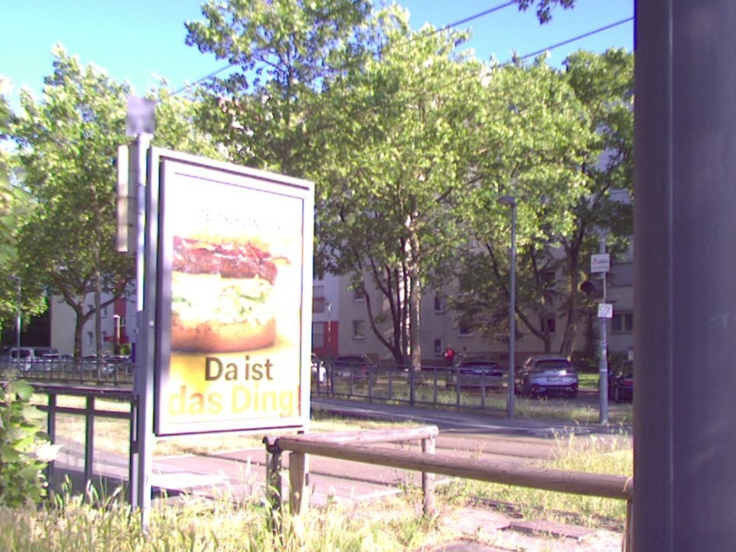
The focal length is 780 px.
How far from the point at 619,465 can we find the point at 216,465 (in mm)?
4871

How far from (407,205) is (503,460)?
77.6 feet

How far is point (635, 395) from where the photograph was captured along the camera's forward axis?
22997 millimetres

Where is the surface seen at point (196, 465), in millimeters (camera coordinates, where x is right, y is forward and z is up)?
(-2111, 9602, -2289)

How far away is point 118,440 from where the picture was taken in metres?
12.6

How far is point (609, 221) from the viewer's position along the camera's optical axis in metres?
38.7

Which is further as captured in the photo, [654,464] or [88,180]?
[88,180]

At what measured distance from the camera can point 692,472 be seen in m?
8.30

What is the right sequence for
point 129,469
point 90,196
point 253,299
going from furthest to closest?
1. point 90,196
2. point 129,469
3. point 253,299

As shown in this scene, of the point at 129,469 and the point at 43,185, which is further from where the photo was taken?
the point at 43,185

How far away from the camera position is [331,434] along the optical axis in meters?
5.13

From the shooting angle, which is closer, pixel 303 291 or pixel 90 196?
pixel 303 291

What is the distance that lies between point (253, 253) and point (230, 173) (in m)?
0.61

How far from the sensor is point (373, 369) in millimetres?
19395

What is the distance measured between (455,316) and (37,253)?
26.0m

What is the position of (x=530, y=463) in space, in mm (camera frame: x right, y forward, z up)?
(2049, 9560, -2298)

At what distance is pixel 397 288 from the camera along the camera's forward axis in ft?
149

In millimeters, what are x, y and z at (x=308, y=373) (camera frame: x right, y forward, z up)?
(-474, 6240, -762)

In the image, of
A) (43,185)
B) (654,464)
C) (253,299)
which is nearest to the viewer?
(253,299)

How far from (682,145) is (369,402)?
17.7 m

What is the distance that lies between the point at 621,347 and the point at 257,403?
42452 millimetres

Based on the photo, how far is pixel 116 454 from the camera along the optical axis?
10.8 metres

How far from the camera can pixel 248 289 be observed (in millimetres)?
5881
